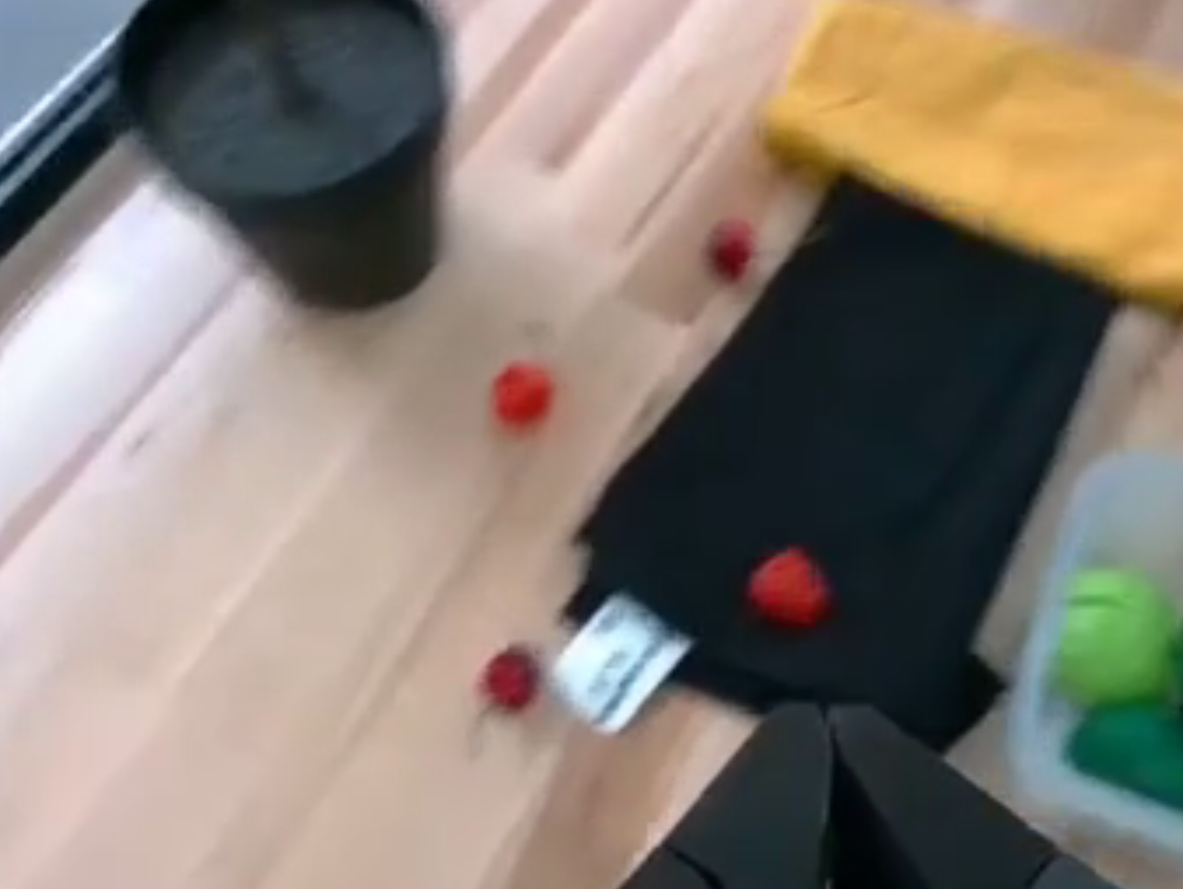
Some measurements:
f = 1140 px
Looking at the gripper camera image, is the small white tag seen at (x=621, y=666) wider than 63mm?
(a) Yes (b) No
b
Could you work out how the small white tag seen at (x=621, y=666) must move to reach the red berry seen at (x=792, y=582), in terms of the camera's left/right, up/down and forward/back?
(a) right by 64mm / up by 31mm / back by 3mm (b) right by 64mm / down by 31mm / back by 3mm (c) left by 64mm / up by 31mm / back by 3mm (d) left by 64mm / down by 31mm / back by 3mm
a
